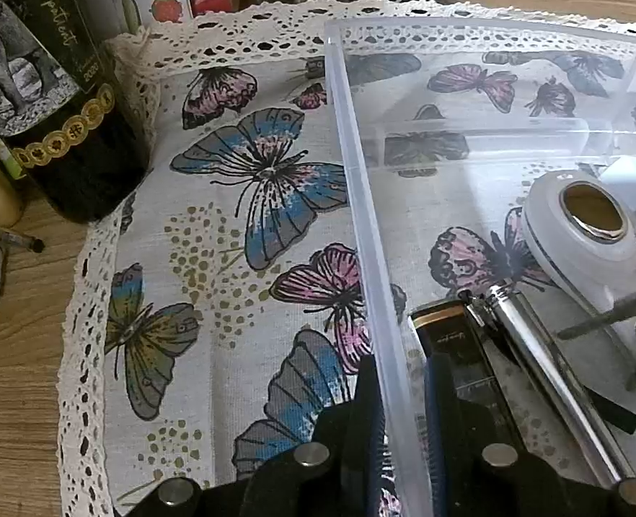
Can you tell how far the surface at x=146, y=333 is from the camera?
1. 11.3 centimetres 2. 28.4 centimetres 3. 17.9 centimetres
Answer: 3.
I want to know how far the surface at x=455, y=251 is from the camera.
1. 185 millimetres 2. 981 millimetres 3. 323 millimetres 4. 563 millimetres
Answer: 1.
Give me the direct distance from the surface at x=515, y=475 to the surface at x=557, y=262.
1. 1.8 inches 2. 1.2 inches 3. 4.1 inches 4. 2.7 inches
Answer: 3.
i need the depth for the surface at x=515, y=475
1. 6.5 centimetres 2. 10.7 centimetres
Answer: 1.
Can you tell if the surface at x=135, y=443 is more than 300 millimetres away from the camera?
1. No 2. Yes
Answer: 1.
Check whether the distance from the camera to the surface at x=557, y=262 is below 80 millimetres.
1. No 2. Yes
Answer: 1.
